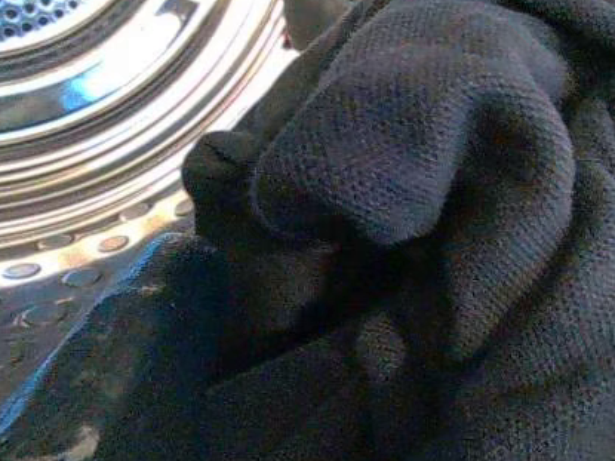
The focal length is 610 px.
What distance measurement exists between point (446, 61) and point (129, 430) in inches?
2.06

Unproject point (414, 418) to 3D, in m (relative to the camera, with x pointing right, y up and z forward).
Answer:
(0.014, -0.024, 0.075)

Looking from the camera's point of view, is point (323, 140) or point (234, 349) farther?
point (234, 349)

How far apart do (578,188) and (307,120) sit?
3.2 centimetres

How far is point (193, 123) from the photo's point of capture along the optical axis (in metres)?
0.517

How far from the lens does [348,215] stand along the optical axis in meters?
0.064

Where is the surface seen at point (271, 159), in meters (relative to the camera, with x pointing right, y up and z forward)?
(-0.004, 0.008, 0.068)

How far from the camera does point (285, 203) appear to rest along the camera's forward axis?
0.224 feet

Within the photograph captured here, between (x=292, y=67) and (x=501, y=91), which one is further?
(x=292, y=67)

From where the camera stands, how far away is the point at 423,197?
63 mm

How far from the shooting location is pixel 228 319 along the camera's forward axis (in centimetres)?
10.3

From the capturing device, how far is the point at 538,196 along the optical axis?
0.063m

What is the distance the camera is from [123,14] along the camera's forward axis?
1.652 feet

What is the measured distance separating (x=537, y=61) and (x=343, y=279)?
0.044 meters

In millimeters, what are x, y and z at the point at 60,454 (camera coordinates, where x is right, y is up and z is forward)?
(-23, -21, 59)

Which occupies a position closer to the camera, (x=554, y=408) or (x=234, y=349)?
(x=554, y=408)

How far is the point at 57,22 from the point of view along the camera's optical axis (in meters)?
0.490

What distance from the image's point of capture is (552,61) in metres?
0.072

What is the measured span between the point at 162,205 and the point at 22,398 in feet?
1.434

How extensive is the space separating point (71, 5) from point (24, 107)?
0.090 meters

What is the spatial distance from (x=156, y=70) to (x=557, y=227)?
1.648 ft
